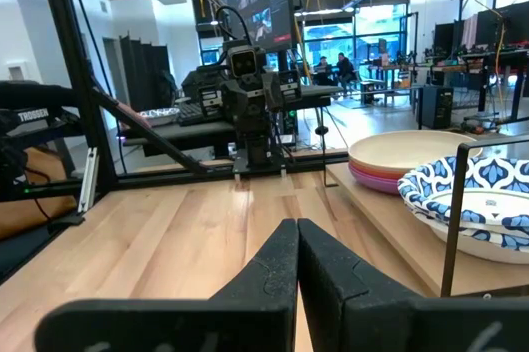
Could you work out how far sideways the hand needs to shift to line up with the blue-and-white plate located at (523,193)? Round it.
29 centimeters right.
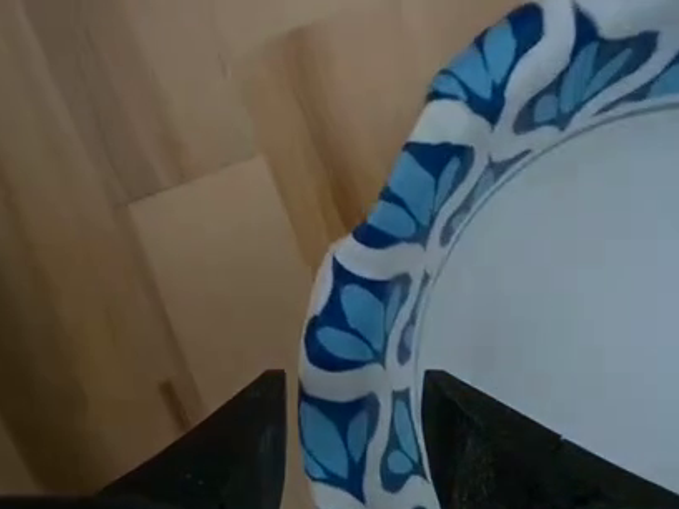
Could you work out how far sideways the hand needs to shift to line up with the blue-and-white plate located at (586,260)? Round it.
6 centimeters right.
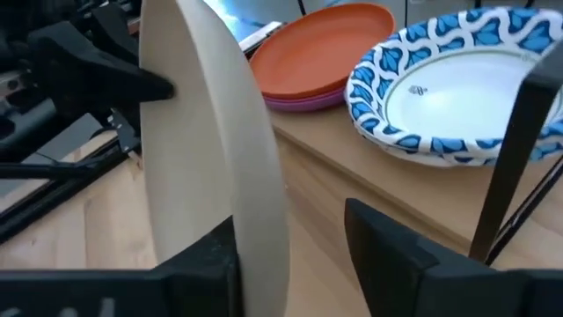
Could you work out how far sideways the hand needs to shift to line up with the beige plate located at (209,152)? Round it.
6 centimeters left.
